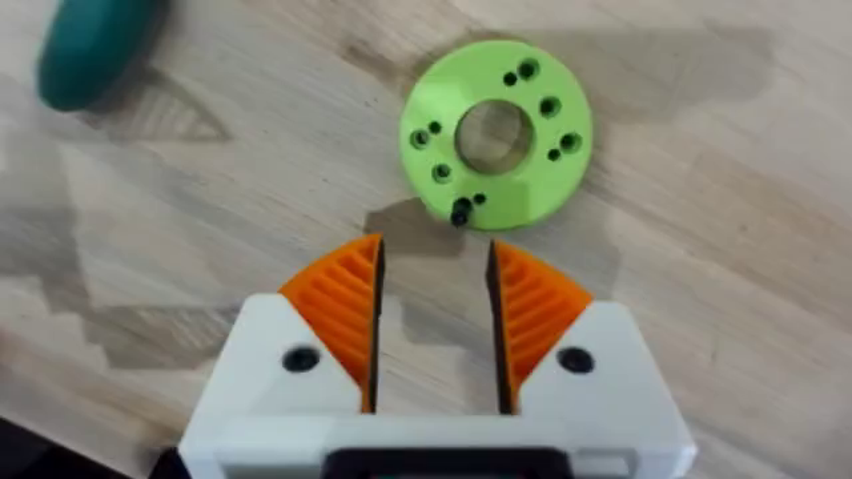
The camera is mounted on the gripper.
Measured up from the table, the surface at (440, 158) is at 1.9 cm.
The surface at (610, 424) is 17.1 cm above the table.
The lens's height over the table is 25.2 cm.
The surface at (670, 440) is 17.3 cm above the table.
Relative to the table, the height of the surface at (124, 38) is 2.0 cm.
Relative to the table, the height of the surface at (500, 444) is 18.1 cm.
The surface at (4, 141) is 0.0 cm above the table.
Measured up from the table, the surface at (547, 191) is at 1.6 cm.
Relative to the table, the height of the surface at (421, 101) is 1.8 cm.
